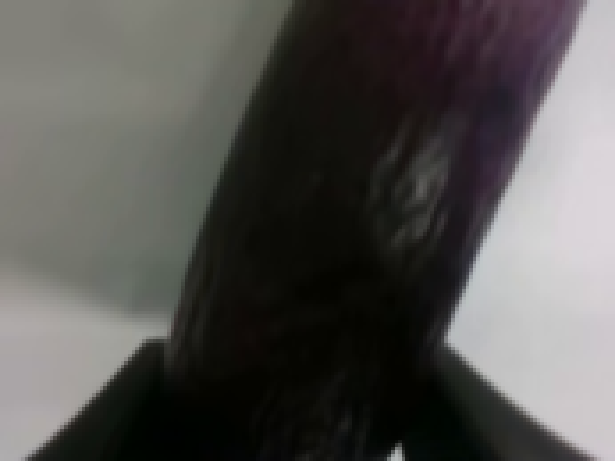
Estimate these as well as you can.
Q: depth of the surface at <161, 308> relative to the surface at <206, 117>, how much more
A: The gap is 2.0 centimeters.
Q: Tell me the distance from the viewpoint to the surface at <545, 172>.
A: The depth is 12.9 centimeters.
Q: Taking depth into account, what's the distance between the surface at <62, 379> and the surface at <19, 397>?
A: 1.3 centimeters
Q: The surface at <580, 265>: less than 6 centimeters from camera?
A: No
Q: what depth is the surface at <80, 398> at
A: About 15.0 centimeters.
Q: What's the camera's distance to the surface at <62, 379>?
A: Estimated at 14.7 centimeters.
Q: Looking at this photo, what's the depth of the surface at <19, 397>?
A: Roughly 14.9 centimeters.
